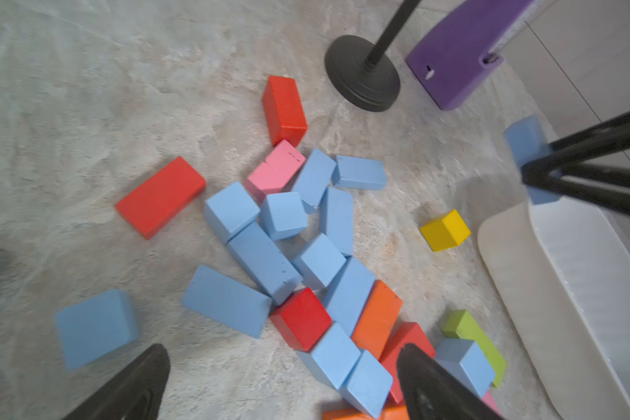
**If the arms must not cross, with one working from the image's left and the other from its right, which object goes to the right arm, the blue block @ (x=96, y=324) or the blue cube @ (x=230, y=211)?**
The blue cube

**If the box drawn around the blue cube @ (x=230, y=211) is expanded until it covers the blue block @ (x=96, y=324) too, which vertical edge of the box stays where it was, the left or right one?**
Right

